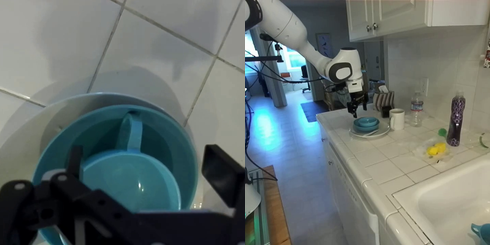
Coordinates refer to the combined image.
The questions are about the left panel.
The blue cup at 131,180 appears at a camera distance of 0.236m.
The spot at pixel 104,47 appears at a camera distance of 0.232m.
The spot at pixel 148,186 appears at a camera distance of 0.234m.
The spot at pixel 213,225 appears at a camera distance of 0.092m.
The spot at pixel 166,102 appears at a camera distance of 0.267m.
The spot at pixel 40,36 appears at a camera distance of 0.211m.
